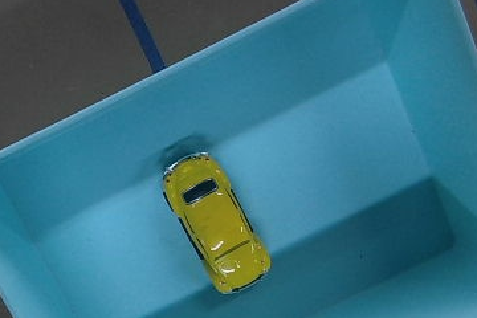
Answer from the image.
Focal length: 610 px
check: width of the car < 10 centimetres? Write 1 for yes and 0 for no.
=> 1
